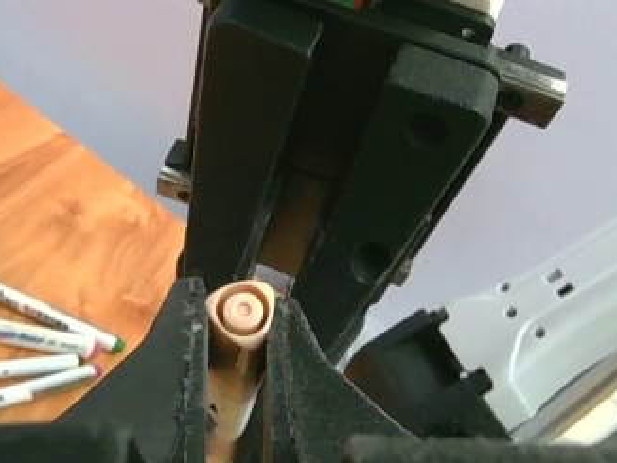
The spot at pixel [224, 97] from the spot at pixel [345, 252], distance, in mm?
42 mm

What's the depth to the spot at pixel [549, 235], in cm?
70.7 cm

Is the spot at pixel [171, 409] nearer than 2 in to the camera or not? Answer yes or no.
No

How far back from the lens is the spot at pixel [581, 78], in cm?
65.4 cm

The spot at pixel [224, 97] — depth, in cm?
14.6 cm

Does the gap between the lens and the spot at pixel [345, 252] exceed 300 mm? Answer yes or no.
No

